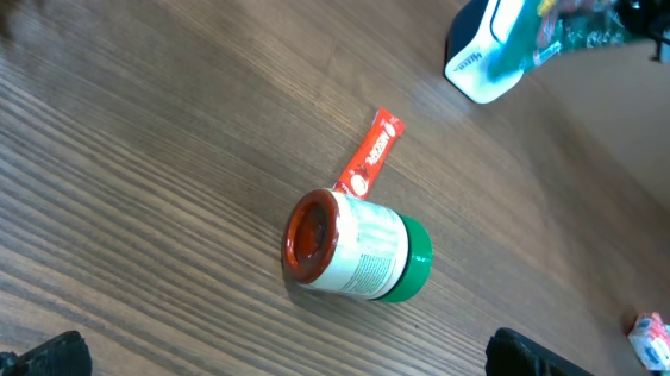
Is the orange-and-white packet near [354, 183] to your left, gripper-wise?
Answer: No.
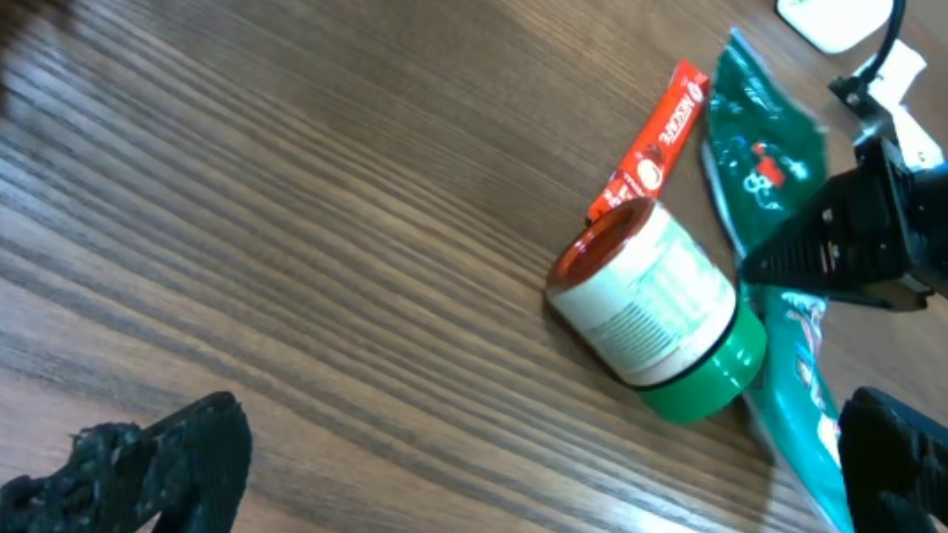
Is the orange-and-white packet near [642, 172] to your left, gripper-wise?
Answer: No.
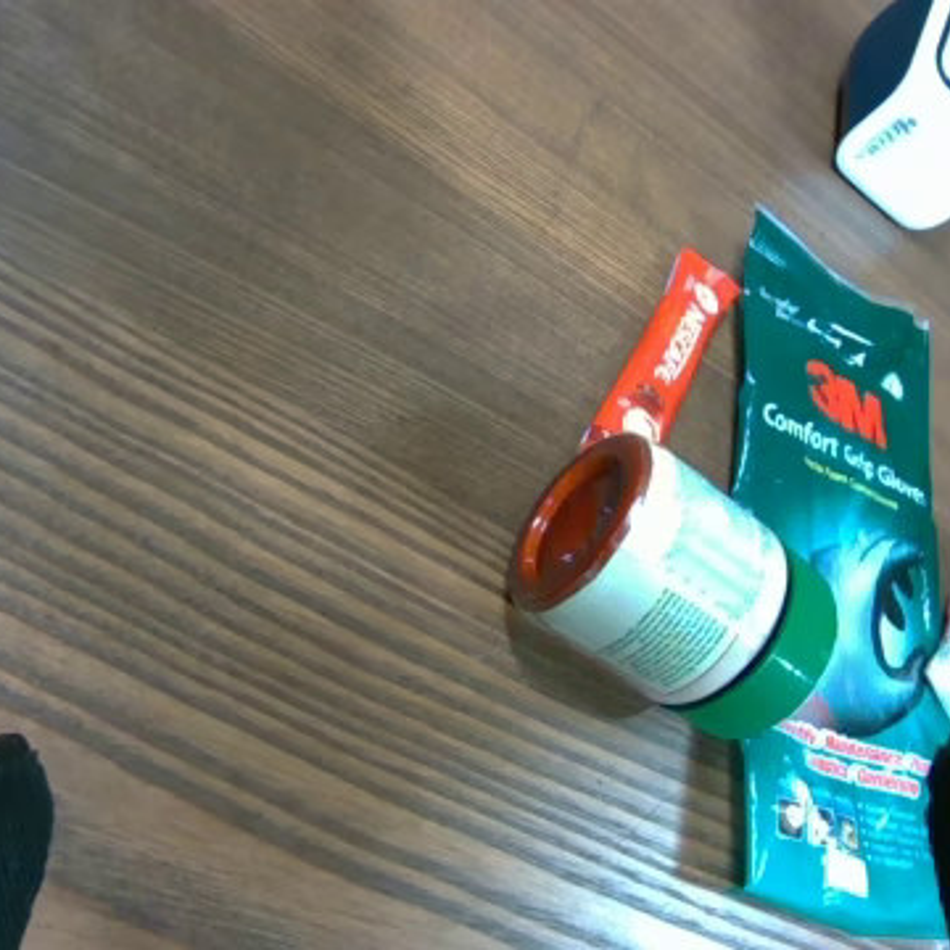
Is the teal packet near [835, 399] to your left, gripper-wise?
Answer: No.
